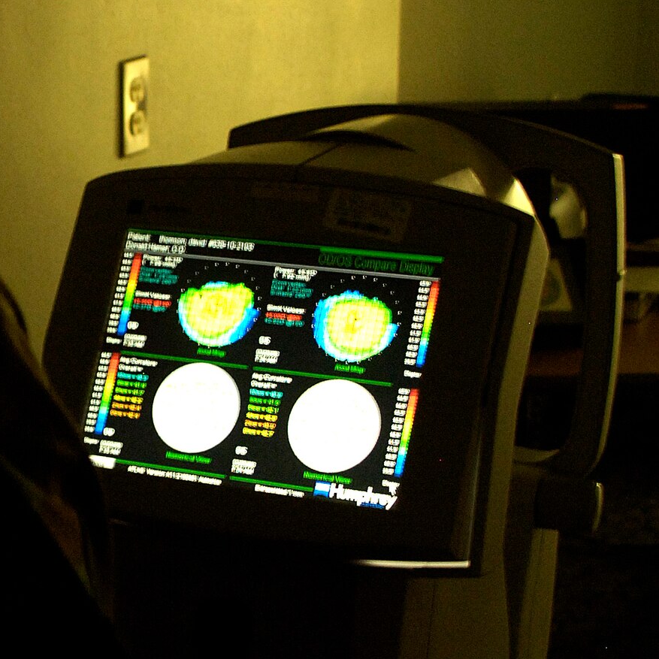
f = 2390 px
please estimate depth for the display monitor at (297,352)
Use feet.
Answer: It's roughly 6ft from the lens.
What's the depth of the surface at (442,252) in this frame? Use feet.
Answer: Its depth is about 6ft.
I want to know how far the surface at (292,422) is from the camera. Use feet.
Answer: It's roughly 6ft from the lens.
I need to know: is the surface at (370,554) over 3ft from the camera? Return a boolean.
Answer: true
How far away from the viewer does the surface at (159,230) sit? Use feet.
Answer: Around 6ft.
